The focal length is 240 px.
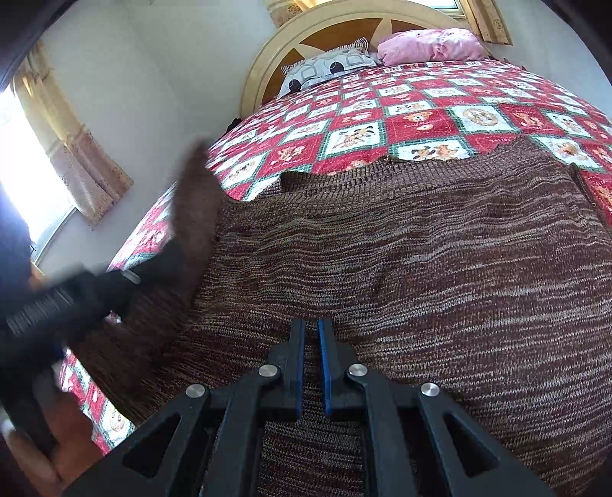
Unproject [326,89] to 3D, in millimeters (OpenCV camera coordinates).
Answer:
(74, -703, 762)

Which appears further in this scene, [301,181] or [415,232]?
[301,181]

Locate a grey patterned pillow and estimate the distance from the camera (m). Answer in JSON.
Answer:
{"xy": [325, 70], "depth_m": 0.966}

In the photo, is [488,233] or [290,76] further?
[290,76]

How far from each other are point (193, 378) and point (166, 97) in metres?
2.178

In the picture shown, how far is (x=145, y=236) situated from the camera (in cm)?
45.2

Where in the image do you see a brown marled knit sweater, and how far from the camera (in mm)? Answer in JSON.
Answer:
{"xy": [420, 260], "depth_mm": 113}

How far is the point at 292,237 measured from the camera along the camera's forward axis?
17.0 cm

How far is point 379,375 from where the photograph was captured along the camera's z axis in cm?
7.2

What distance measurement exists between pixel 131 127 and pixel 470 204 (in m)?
1.923

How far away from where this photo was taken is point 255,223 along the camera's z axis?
0.203 metres

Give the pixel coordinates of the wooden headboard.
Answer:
(344, 27)

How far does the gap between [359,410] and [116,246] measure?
160.5cm

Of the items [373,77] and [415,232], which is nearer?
[415,232]

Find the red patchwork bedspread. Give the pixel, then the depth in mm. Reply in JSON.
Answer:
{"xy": [382, 126], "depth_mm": 277}

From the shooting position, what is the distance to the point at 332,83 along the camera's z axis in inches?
31.93

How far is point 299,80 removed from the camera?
1049 mm

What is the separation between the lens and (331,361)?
8.3 cm

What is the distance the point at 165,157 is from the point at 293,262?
181.7 cm

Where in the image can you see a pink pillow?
(428,44)

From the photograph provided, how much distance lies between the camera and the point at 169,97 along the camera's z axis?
1.344 metres

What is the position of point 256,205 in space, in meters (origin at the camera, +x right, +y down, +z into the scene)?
(-0.052, -0.057, 0.225)
